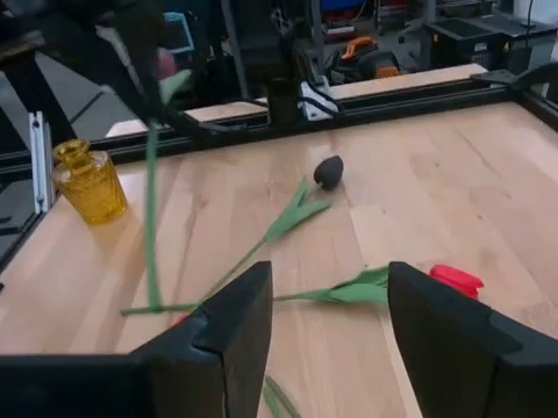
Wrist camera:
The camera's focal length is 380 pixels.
Input: If a marble started at the yellow vase and rolled straight toward the right edge of the photo, would it cross the photo's centre line?
Output: Yes.
Input: Which side of the yellow vase is the green leaf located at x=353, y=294 on, left or right?
Output: Right.
